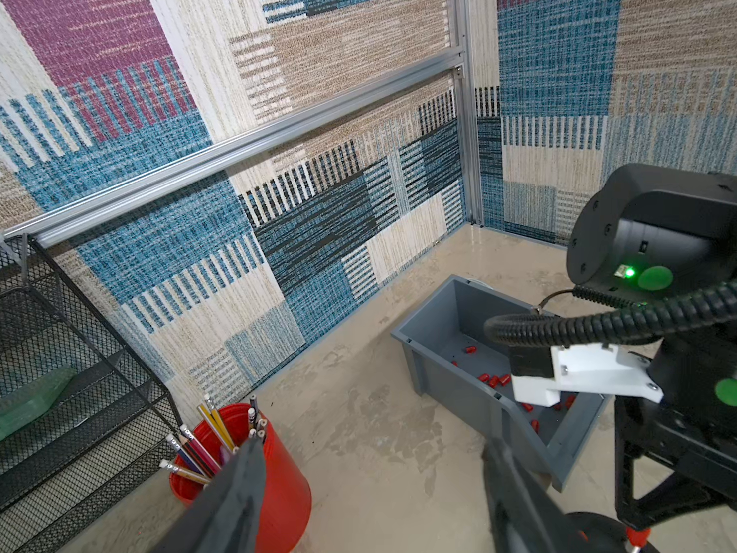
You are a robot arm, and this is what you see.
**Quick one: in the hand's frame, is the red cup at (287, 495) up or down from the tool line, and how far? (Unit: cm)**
30.5 cm down

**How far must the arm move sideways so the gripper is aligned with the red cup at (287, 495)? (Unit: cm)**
10.2 cm to the left

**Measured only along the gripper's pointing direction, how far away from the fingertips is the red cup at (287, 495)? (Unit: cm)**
approximately 16.9 cm

